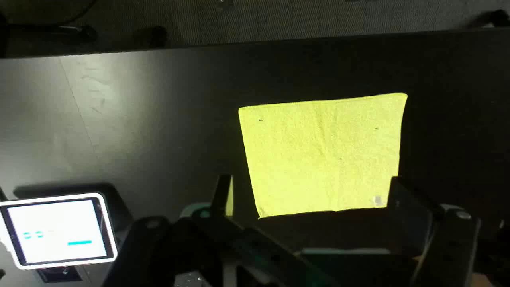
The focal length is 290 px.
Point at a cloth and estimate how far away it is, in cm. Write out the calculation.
Position in the image: (323, 144)
Edge pixels: (247, 162), (399, 149)
Span in the image = sqrt((399 - 247)^2 + (162 - 149)^2) = 153 px
Real span: about 35.8 cm
Depth = focal length * real span / span in the image = 290 * 35.8 / 153 = 67.9 cm
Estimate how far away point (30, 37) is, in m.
1.16
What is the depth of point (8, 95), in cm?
62.1
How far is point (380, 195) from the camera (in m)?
0.75
